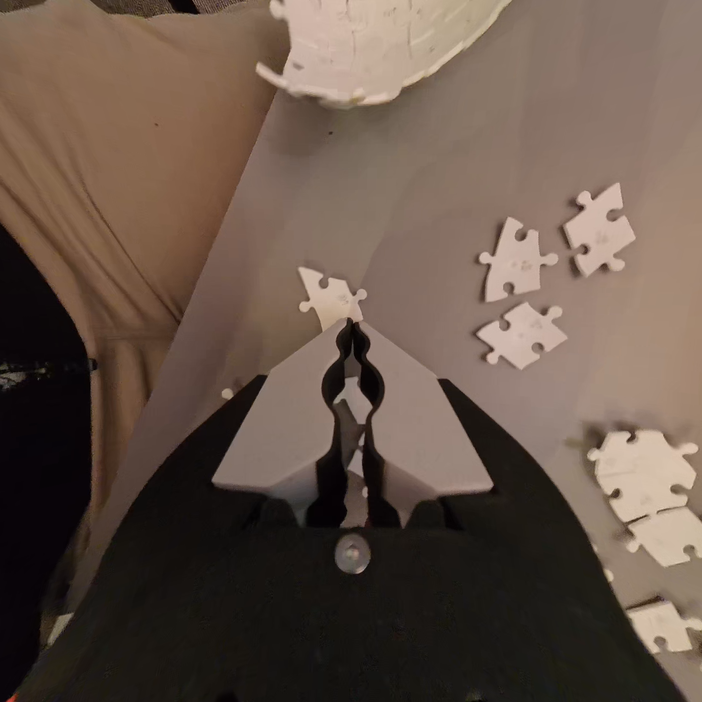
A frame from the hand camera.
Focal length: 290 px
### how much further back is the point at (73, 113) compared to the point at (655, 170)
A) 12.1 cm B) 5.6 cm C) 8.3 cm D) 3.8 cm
B)

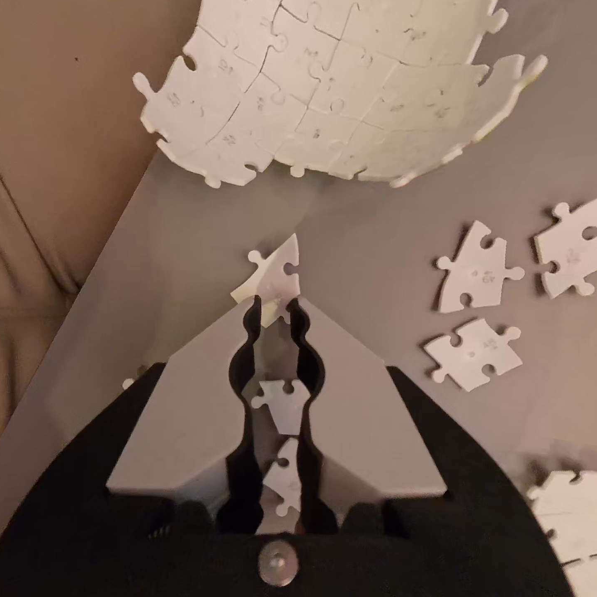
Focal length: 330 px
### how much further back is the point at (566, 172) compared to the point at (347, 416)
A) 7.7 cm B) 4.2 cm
A)

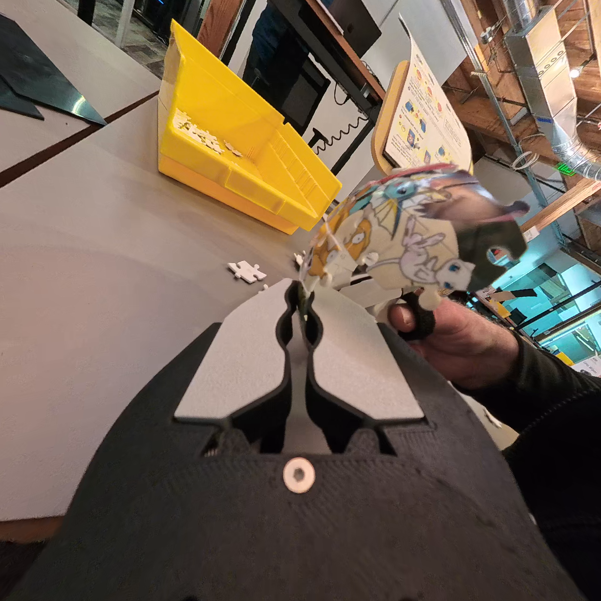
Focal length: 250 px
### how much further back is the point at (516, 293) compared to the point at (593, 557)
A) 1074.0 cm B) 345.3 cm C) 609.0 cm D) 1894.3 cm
B)

